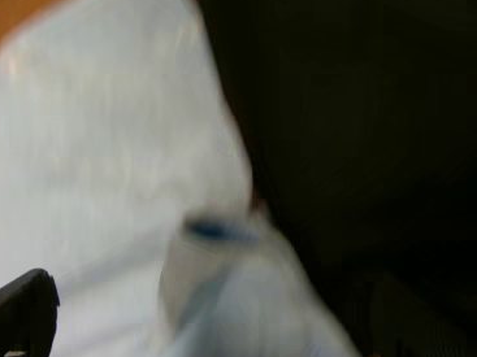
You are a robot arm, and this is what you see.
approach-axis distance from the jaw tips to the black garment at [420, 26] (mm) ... 90
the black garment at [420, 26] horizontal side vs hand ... right
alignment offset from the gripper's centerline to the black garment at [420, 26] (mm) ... right 77, up 44
